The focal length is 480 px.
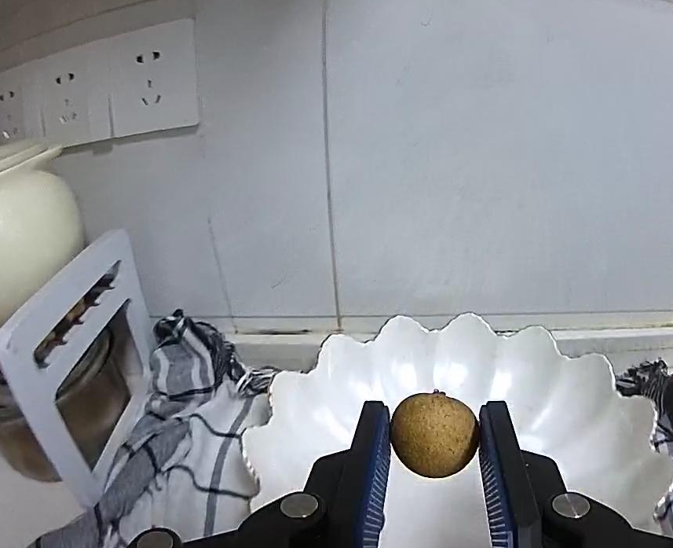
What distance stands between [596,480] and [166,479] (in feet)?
1.063

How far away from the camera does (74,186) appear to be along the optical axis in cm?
41.9

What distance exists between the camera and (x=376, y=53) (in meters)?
0.342

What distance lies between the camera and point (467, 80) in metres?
0.341

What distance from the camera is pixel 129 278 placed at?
1.341 feet

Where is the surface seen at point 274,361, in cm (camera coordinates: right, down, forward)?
(-6.1, 8.2, 45.5)

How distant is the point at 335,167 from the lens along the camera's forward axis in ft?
1.270

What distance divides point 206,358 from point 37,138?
275mm

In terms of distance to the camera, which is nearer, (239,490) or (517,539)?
(517,539)

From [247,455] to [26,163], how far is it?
266mm

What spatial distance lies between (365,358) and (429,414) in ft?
0.949

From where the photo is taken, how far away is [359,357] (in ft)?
1.301

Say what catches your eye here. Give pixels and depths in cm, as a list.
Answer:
- checked cloth [156, 450]: 35.5 cm
- round brown fruit [435, 435]: 10.8 cm
- white bowl [565, 386]: 35.5 cm

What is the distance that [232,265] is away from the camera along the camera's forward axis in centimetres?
43.8

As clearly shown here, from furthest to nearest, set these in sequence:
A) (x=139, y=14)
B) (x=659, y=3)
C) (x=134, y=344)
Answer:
1. (x=134, y=344)
2. (x=139, y=14)
3. (x=659, y=3)

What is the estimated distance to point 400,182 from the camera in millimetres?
386

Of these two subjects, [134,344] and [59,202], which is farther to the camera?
[134,344]

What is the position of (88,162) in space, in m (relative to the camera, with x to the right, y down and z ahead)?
(-0.239, -0.104, 0.407)
